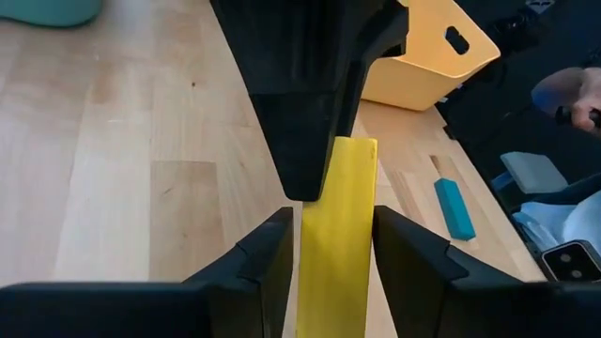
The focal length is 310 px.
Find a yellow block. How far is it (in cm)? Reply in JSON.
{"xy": [336, 216], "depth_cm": 10.1}
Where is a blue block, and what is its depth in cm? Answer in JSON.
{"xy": [454, 207], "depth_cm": 33.5}
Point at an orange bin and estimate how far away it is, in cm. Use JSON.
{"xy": [411, 79], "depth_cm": 38.4}
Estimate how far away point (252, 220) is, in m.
0.234
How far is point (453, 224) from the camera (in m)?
0.326
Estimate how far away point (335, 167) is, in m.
0.101
